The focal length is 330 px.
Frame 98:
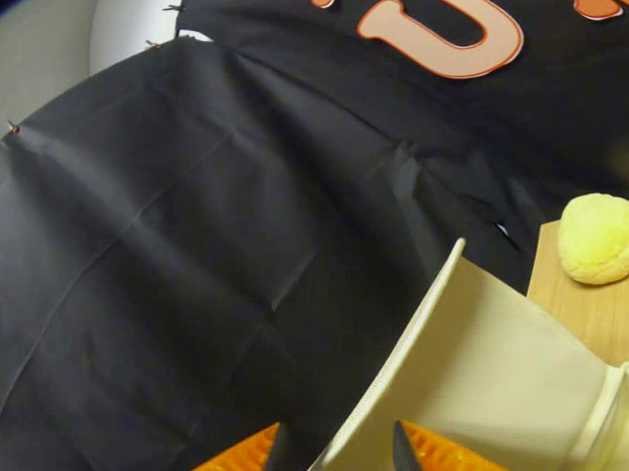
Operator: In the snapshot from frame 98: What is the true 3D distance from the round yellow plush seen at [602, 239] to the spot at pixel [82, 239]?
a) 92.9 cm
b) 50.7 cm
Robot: a)
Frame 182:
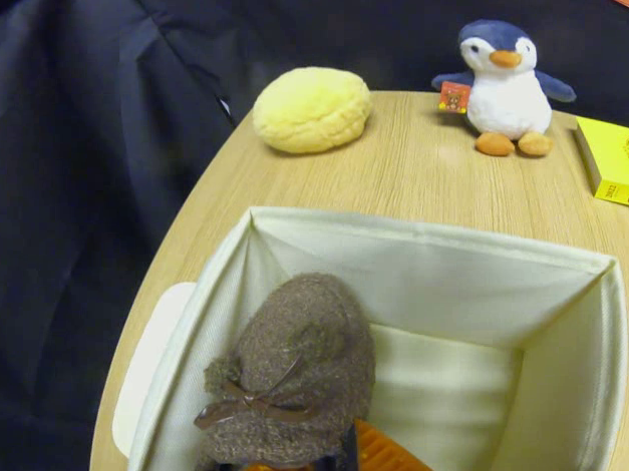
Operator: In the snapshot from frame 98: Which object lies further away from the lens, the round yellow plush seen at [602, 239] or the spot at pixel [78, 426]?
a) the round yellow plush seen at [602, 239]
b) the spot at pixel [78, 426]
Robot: b)
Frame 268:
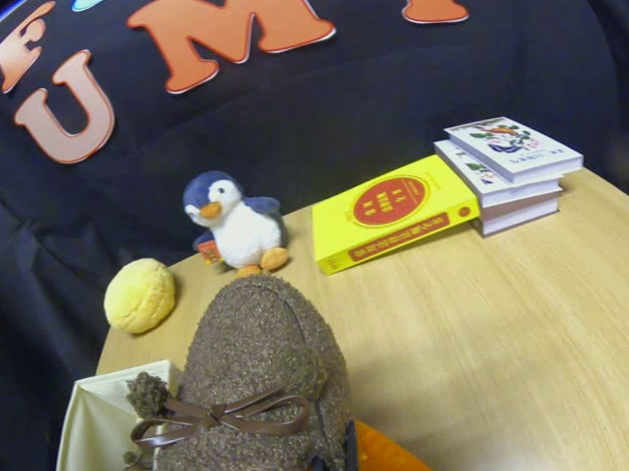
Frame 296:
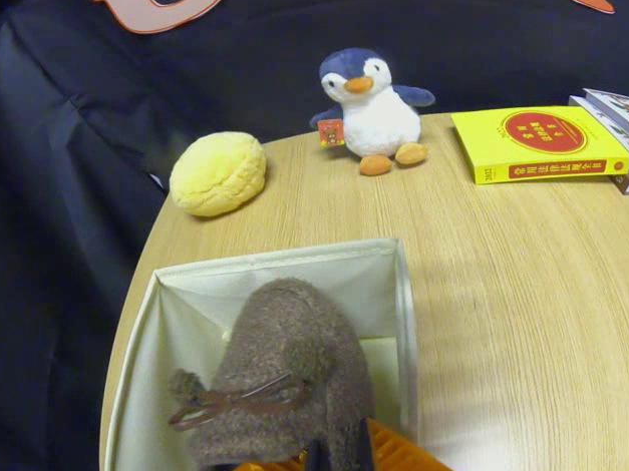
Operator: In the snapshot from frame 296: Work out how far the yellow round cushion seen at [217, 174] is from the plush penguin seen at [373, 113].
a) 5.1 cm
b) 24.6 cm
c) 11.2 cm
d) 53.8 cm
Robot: b)
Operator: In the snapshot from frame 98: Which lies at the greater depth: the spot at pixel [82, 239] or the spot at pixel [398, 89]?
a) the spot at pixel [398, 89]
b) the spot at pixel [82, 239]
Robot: a)
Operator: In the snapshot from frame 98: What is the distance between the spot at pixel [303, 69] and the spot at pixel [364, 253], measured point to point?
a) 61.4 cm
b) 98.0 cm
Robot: a)
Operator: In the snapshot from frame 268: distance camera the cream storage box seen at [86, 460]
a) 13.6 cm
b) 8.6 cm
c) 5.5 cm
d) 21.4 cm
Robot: d)
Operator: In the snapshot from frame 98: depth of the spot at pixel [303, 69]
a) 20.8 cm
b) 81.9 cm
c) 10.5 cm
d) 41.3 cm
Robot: b)
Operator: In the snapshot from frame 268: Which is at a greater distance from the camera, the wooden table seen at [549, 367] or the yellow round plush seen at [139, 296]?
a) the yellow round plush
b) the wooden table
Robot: a)
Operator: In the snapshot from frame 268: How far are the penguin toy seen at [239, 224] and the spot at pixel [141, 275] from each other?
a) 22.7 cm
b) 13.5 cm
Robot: a)
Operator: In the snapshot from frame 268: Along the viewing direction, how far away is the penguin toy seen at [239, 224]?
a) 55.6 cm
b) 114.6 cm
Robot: a)
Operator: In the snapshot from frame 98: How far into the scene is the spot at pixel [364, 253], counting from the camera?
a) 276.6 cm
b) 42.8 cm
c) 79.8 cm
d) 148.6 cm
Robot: c)
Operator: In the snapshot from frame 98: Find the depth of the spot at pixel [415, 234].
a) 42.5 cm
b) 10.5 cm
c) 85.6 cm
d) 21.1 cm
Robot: c)
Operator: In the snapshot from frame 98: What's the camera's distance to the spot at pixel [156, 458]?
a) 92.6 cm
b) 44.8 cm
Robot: b)
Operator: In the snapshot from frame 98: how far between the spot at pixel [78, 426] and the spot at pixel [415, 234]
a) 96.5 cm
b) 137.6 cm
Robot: a)
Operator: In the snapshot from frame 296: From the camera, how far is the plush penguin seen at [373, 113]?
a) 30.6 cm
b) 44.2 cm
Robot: b)
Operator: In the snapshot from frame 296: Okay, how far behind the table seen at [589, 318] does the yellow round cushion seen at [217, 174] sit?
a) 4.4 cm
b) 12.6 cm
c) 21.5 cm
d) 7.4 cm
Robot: c)
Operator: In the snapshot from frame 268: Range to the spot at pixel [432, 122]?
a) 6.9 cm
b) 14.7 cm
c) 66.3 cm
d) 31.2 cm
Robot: c)
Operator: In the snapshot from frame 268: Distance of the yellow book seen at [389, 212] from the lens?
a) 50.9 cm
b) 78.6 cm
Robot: a)
